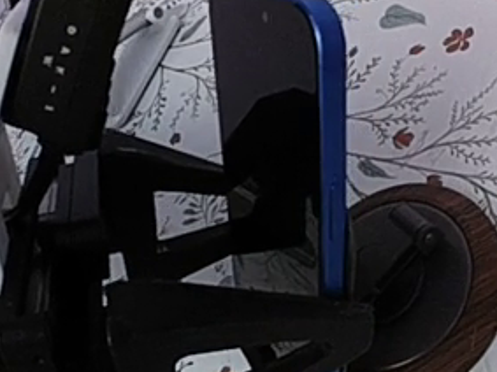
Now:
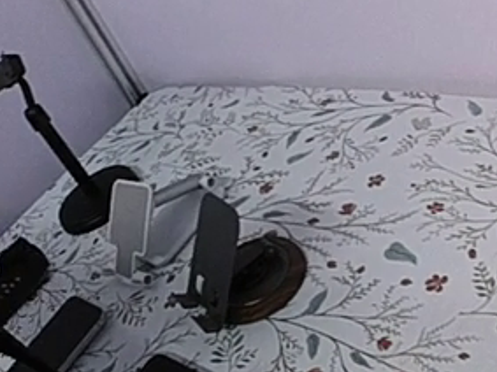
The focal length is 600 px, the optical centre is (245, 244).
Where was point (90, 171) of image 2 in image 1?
hidden
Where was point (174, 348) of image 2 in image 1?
hidden
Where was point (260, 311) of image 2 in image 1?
hidden
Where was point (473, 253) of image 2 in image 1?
out of view
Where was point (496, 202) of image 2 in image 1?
out of view
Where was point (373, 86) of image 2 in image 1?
out of view
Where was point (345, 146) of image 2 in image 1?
out of view
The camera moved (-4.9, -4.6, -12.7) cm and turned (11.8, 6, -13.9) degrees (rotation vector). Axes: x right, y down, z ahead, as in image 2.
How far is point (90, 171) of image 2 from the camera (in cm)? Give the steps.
In image 1: hidden, so can't triangulate
Depth by eye ≈ 82.2 cm
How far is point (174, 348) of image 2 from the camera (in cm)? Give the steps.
In image 1: hidden, so can't triangulate
Depth by eye ≈ 49.2 cm
